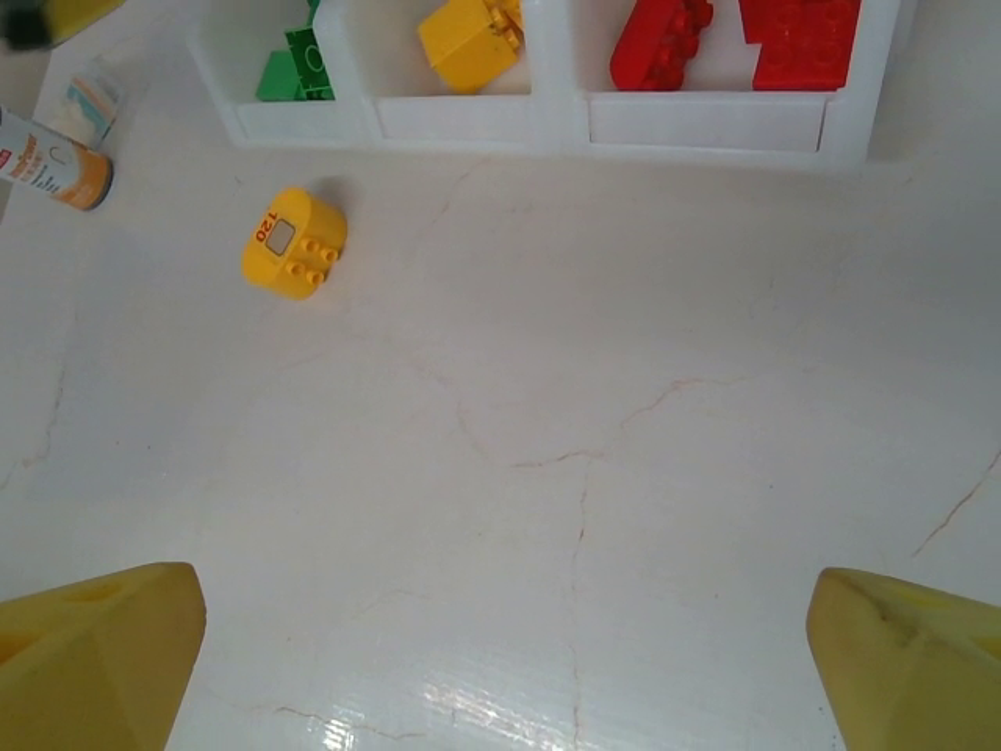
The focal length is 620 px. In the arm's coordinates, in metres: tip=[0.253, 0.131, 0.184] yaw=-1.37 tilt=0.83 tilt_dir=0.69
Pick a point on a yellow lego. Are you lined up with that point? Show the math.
Yellow lego: pixel (297, 243)
Where the gripper would land if lowered straight down: (707, 553)
Error right in the image ~ -0.207 m
Error up in the image ~ 0.167 m
Image right, in the arm's axes = (cos(yaw), sin(yaw)) = (cos(-1.37), sin(-1.37)) = (0.199, -0.980)
Image up, in the arm's axes = (-sin(yaw), cos(yaw)) = (0.980, 0.199)
Move = error right * image right + error up * image up = -0.207 * (0.199, -0.980) + 0.167 * (0.980, 0.199) = (0.122, 0.236) m
New position = tip + move = (0.253, 0.131) + (0.122, 0.236) = (0.375, 0.367) m
Distance to move = sqrt(0.122**2 + 0.236**2) = 0.266 m
Lined up (within 0.02 m)? 0.266 >= 0.02, so no
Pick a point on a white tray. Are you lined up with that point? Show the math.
White tray: pixel (554, 105)
Where the gripper would land if lowered straight down: (707, 553)
Error right in the image ~ -0.040 m
Error up in the image ~ 0.185 m
Image right, in the arm's axes = (cos(yaw), sin(yaw)) = (cos(-1.37), sin(-1.37)) = (0.199, -0.980)
Image up, in the arm's axes = (-sin(yaw), cos(yaw)) = (0.980, 0.199)
Move = error right * image right + error up * image up = -0.040 * (0.199, -0.980) + 0.185 * (0.980, 0.199) = (0.173, 0.076) m
New position = tip + move = (0.253, 0.131) + (0.173, 0.076) = (0.426, 0.207) m
Distance to move = sqrt(0.173**2 + 0.076**2) = 0.189 m
Lined up (within 0.02 m)? 0.189 >= 0.02, so no
